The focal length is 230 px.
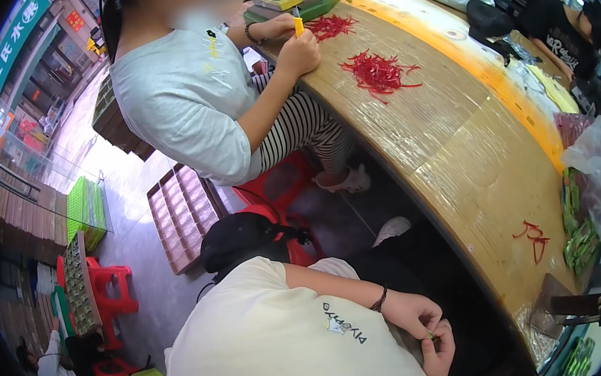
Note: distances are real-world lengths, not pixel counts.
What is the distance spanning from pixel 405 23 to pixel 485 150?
16.01 inches

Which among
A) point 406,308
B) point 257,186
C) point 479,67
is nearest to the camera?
point 406,308

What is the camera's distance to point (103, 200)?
5.780ft

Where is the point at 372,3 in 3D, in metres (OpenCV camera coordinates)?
(0.212, -0.568, 0.492)

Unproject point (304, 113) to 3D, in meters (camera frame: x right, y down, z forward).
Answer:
(0.009, -0.212, 0.619)

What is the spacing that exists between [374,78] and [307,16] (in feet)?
1.028

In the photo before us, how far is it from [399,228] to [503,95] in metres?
0.609

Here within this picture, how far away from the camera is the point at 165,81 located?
0.912 ft

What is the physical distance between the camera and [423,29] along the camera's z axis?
1.369ft

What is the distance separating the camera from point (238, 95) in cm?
43.7

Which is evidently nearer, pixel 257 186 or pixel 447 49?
pixel 447 49

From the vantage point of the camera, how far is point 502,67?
1.092 ft

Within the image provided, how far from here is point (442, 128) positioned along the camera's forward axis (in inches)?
12.84

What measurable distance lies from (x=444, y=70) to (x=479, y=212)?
31.0 cm

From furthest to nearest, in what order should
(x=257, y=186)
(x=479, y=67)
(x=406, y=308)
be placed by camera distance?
1. (x=257, y=186)
2. (x=479, y=67)
3. (x=406, y=308)

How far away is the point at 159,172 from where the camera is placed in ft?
5.164

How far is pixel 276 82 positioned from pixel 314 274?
0.365 m

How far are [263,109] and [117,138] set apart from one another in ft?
2.349

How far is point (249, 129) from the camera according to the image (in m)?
0.435

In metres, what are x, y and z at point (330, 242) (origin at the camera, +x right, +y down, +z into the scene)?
(0.153, 0.278, 1.120)

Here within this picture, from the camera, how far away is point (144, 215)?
1.451m

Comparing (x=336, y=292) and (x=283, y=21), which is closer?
(x=336, y=292)
